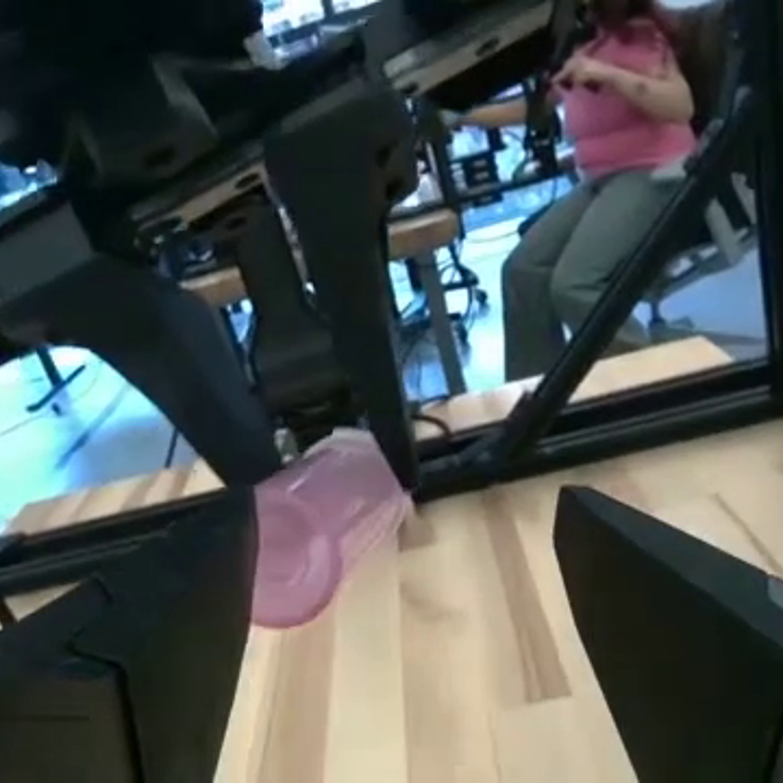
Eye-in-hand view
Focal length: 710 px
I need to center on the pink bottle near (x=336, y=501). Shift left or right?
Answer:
Left for the pink bottle near (x=336, y=501).
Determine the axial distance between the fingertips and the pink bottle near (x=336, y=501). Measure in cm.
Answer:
Approximately 2.8 cm.
